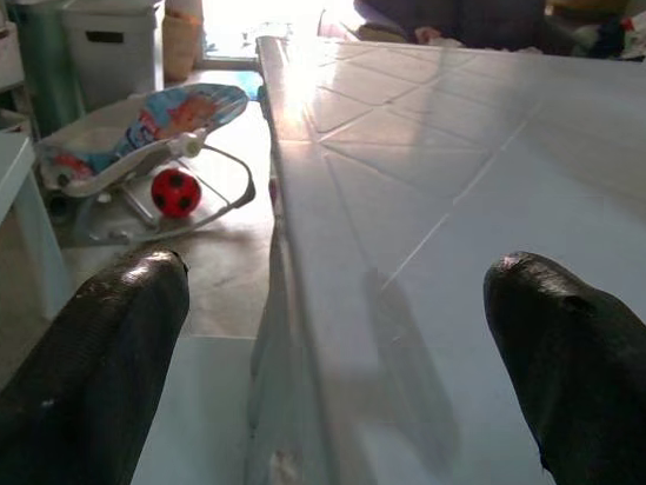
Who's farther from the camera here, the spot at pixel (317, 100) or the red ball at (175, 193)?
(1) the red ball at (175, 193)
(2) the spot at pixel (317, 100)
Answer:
(1)
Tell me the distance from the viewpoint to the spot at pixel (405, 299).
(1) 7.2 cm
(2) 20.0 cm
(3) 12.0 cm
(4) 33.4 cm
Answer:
(2)
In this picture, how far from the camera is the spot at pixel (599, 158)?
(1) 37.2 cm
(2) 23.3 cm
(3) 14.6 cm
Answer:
(1)
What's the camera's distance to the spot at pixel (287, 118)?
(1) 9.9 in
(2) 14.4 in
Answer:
(2)
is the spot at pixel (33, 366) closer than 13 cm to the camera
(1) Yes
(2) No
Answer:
(1)
